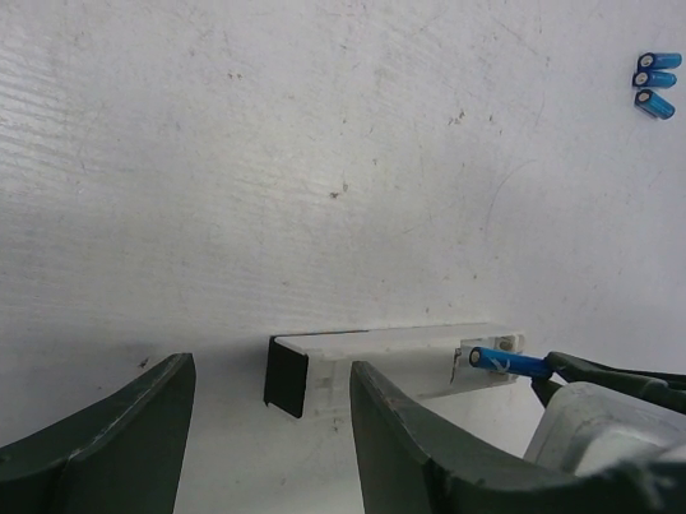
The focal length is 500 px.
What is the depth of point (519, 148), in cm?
26.6
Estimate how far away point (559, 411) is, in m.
0.173
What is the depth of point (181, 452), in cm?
13.7
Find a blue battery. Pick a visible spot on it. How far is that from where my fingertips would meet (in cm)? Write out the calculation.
Where the fingertips would meet: at (270, 369), depth ≈ 14.9 cm
Blue battery: at (503, 362), depth ≈ 23.8 cm
Forward = object depth - fingertip depth = 23.8 - 14.9 = 8.9 cm
Right of the fingertips ≈ 10.8 cm
Down from the fingertips ≈ 0.7 cm
Distance = √(forward² + right² + down²) = √(8.9² + 10.8² + 0.7²) = 14.0 cm
